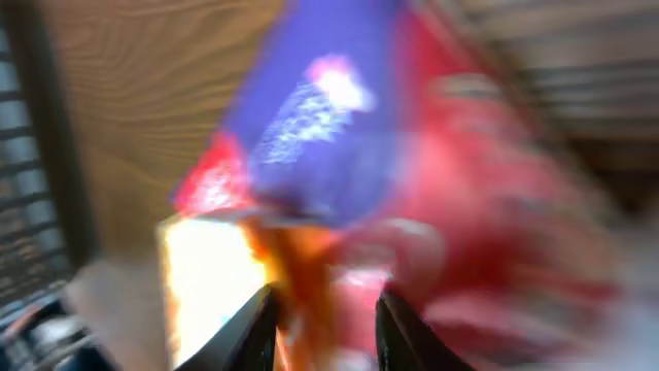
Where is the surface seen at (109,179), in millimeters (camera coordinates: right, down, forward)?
(-230, -4, 352)

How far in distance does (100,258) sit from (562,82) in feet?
1.738

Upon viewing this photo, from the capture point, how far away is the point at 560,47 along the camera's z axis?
10.0 cm

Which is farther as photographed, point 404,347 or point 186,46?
point 186,46

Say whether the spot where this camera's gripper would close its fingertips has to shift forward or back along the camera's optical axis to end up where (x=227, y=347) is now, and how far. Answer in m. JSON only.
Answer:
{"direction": "back", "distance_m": 0.033}

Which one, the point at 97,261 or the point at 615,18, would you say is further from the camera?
the point at 97,261

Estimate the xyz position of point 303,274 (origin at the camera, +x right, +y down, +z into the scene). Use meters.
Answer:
(-0.007, 0.028, 0.103)

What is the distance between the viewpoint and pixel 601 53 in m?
0.094

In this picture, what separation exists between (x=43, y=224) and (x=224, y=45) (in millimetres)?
347

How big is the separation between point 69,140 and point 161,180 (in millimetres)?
196

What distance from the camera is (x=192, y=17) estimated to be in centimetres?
20.1

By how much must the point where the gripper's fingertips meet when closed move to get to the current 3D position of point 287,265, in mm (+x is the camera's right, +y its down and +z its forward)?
(-12, -10, 8)

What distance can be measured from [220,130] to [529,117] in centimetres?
16.9

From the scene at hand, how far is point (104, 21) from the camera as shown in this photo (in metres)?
0.270

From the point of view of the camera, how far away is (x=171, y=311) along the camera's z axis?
343 millimetres

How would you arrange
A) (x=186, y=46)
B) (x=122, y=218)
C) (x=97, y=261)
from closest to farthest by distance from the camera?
(x=186, y=46) < (x=122, y=218) < (x=97, y=261)

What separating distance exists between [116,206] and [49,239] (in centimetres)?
10.7

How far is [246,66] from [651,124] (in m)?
0.169

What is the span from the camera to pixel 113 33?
0.265m

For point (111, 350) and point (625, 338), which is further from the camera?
point (111, 350)

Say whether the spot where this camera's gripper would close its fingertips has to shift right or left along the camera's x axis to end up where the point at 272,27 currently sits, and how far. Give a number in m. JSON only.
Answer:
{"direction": "left", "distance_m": 0.027}

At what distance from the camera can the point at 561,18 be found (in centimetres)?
9.8

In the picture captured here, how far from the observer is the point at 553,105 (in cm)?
10.4

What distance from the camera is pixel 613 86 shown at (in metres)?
0.095

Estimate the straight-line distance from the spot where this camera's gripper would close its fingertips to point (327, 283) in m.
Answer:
0.010

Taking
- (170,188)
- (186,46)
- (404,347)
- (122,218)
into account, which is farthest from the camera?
(122,218)

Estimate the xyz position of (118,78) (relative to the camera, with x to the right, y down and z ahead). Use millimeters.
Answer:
(-176, -89, 281)
